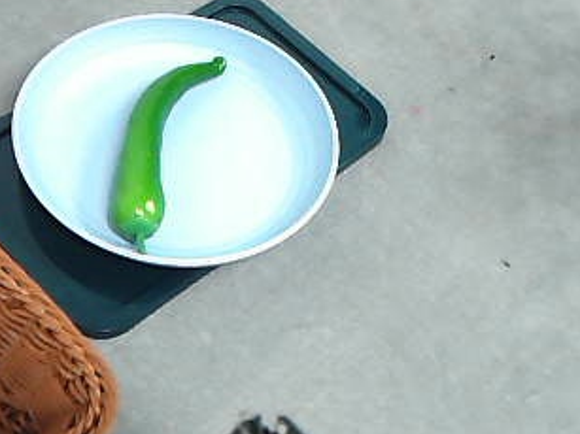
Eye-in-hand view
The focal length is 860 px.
**Question:** How far does the camera sit from the long dark green pepper (centimeters)? Number only.
**Answer:** 52.4

**Question:** Find a blue plate. Give the pixel, then the depth in centimeters.
**Answer:** (265, 176), 55.5 centimetres

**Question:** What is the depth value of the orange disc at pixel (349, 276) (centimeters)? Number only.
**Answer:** no orange disc in view

**Question:** Let me check the distance from the spot at pixel (95, 336) to the dark tray at pixel (27, 225). I need it in centimeters. Number only.
**Answer:** 8.4

**Question:** Report the depth value at the spot at pixel (104, 95). I need it in centimeters. Number only.
**Answer:** 57.0

